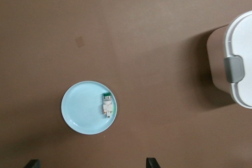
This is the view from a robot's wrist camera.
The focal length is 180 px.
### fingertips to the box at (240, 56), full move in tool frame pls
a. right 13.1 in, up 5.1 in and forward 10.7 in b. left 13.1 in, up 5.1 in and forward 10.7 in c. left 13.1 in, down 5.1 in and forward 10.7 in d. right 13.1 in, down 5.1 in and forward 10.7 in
a

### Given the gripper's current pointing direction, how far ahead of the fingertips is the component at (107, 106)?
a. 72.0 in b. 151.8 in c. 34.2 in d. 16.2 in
d

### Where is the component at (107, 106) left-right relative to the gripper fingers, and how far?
right 0.6 in

